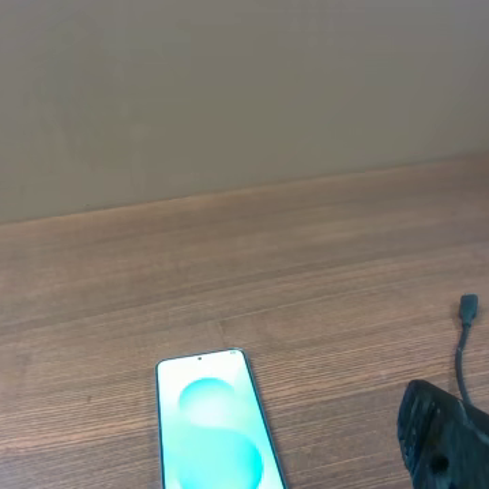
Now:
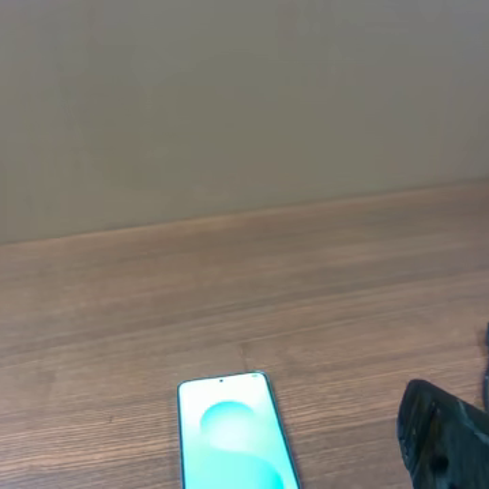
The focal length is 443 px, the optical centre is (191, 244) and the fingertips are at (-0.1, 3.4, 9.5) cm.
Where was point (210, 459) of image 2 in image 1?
[189, 436]
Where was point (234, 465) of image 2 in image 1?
[213, 440]
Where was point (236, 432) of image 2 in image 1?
[214, 408]
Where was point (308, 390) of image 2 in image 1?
[286, 365]
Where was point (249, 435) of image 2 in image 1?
[228, 411]
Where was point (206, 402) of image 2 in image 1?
[184, 380]
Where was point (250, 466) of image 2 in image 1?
[229, 441]
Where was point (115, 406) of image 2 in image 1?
[92, 387]
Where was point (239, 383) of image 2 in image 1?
[217, 360]
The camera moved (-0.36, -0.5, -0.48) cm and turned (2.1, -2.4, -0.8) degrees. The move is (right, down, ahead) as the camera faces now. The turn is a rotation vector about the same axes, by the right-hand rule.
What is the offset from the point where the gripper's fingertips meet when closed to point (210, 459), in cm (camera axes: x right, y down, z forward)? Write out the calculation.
Match in image 1: (189, 436)
Lens distortion: small
Without the rotation = (189, 436) rotated by (-2.1, 2.4, 0.8) degrees = (205, 456)
Disparity in x = 205 - 210 = -5 px, too small to triangulate
Depth ~ 28.2 cm
Right of the camera = (x - centre x) * depth / focal length = (210 - 191) * 28.2 / 443 = 1.2 cm
Down from the camera = (y - centre y) * depth / focal length = (459 - 244) * 28.2 / 443 = 13.7 cm
Offset = (right, down, depth) - fingertips = (1.2, 13.7, 28.2) - (-0.1, 3.4, 9.5) = (1.3, 10.3, 18.7) cm
Between the fingers? no
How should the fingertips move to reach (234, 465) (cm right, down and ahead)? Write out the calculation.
Match in image 1: (213, 440)
Lens distortion: small
Without the rotation = (213, 440) rotated by (-2.1, 2.4, 0.8) degrees = (229, 461)
Disparity in x = 229 - 234 = -5 px, too small to triangulate
Depth ~ 27.6 cm
Right of the camera = (x - centre x) * depth / focal length = (234 - 191) * 27.6 / 443 = 2.7 cm
Down from the camera = (y - centre y) * depth / focal length = (465 - 244) * 27.6 / 443 = 13.8 cm
Offset = (right, down, depth) - fingertips = (2.7, 13.8, 27.6) - (-0.1, 3.4, 9.5) = (2.8, 10.4, 18.1) cm
Between the fingers? no
